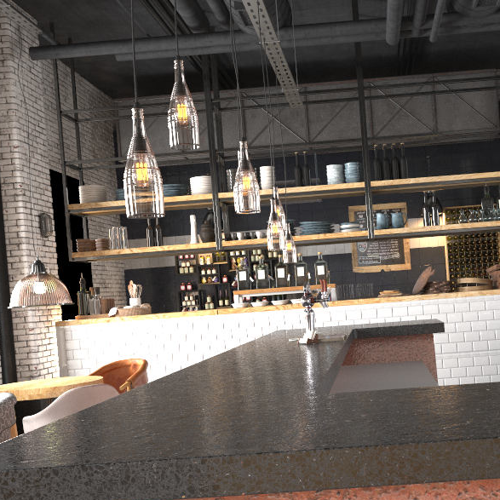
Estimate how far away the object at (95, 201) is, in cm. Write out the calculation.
Edge pixels: (81, 202), (107, 200)
Real span: about 33.7 cm
Span in pixels = sqrt((107 - 81)^2 + (202 - 200)^2) = 26 px
Focal length: about 760 px
Depth = focal length * real span / span in pixels = 760 * 33.7 / 26 = 985.1 cm
